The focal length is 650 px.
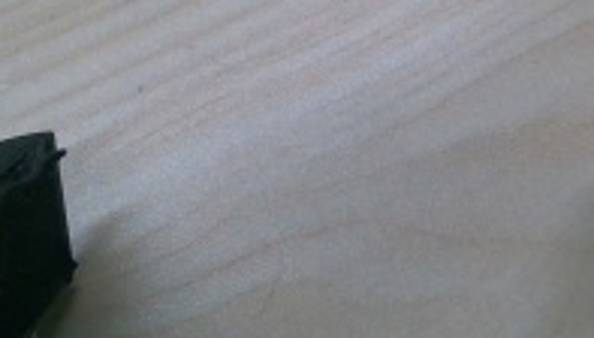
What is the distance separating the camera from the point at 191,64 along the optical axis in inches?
4.51

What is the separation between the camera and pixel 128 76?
0.11m

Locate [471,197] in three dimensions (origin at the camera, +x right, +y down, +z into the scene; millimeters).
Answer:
(28, 4, 104)

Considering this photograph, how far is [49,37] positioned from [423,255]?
2.98 inches

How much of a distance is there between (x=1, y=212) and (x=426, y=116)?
67 millimetres

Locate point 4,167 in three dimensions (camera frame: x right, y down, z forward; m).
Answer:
(-0.034, 0.000, 0.076)

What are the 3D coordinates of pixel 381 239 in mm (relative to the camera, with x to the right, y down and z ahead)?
(13, 11, 102)

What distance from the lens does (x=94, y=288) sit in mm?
100

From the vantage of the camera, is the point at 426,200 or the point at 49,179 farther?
the point at 426,200

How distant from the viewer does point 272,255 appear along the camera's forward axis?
0.332ft

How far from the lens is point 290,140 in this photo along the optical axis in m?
0.11

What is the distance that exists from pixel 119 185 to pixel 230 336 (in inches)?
1.19

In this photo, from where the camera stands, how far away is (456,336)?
9.6cm

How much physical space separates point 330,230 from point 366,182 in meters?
0.01

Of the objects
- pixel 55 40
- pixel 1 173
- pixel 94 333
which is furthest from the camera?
pixel 55 40

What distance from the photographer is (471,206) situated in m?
0.10

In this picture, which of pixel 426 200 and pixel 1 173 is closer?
pixel 1 173

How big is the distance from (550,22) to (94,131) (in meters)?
0.08

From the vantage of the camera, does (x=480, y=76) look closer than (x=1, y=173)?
No

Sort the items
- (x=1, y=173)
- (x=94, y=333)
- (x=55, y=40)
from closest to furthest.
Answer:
(x=1, y=173) < (x=94, y=333) < (x=55, y=40)

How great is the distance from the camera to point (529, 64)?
114 millimetres

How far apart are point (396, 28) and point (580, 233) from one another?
0.05 m

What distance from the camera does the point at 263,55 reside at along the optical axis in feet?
0.38
